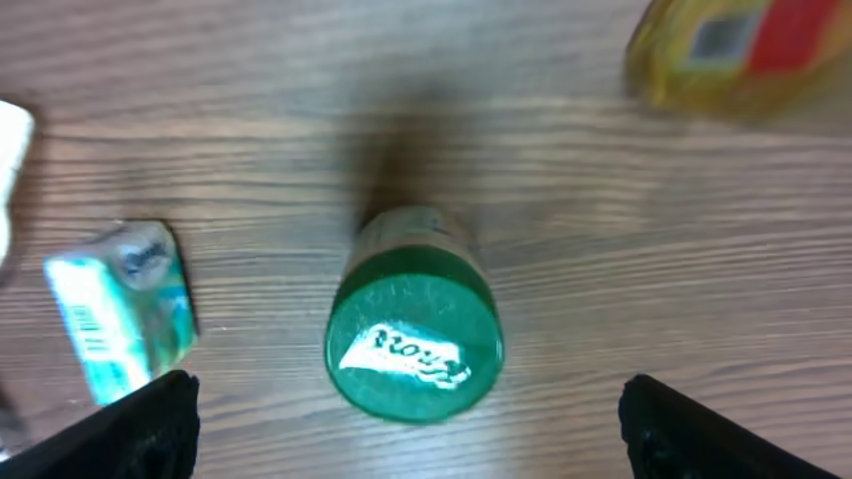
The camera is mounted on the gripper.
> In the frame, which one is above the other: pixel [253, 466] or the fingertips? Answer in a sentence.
The fingertips appear above pixel [253, 466] in the frame.
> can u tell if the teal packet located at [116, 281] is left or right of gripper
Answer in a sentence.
In this image, the teal packet located at [116, 281] sits on the gripper's left.
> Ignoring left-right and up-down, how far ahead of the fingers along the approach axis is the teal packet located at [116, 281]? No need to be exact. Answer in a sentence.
Projected onto the approach axis, the distance from the fingertips to the teal packet located at [116, 281] comes to 3 inches.
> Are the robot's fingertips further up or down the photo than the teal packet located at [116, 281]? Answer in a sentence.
The robot's fingertips are further down in the photo.
